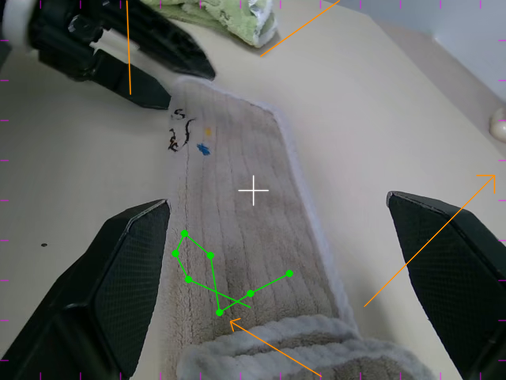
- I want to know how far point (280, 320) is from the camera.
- 16.1 centimetres
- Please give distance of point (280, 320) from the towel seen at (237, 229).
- 5.9 centimetres
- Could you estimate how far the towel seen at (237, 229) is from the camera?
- 19.5 centimetres
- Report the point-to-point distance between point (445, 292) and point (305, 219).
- 14.3 centimetres
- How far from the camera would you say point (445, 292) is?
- 7.4 centimetres
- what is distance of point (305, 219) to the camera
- 21.7 centimetres
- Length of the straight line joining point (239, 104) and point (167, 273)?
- 17.9 centimetres
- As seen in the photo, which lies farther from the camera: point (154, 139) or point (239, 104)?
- Point (239, 104)
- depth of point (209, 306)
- 15.8 centimetres
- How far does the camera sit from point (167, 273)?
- 16.5 centimetres
